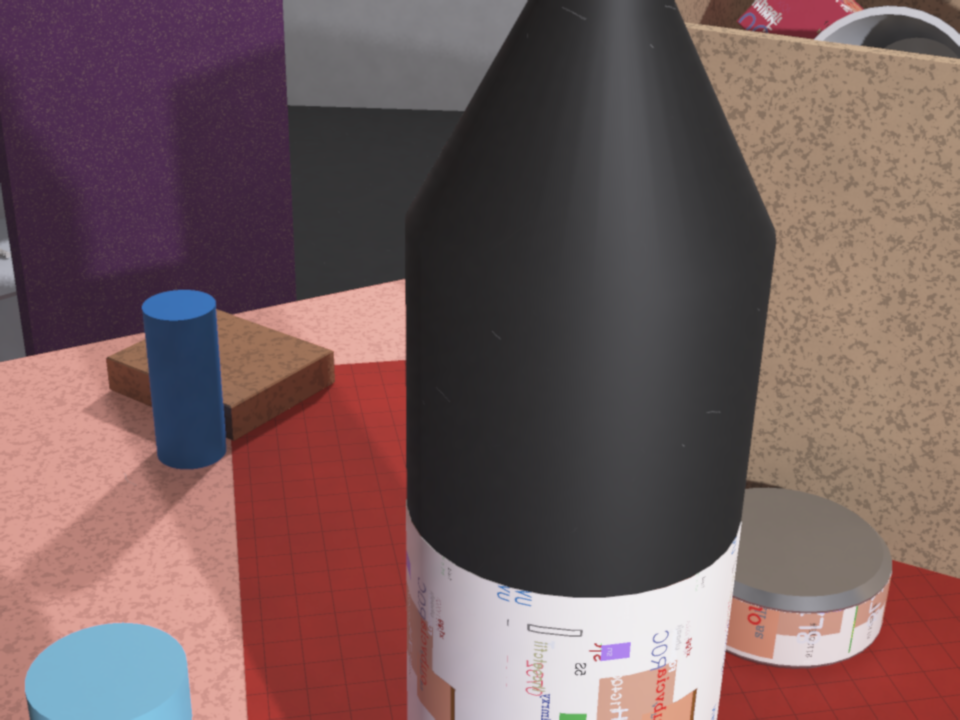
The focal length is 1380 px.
How far off is the cylinder at (185, 378) from whoever took this picture, in cm? Digits only. Answer: 64.2
Determine the distance from the cylinder at (185, 378) to pixel (923, 353). Use cm. Digits only. Answer: 32.8
Compute the depth of pixel (652, 318) in camera coordinates. Use cm. Digits only. Answer: 29.3
which of the can at (805, 581) and pixel (606, 711) does the camera see from farther away Answer: can at (805, 581)
How far does pixel (830, 499) lie from the point of view of this shot, in cm? Digits only. Answer: 61.1
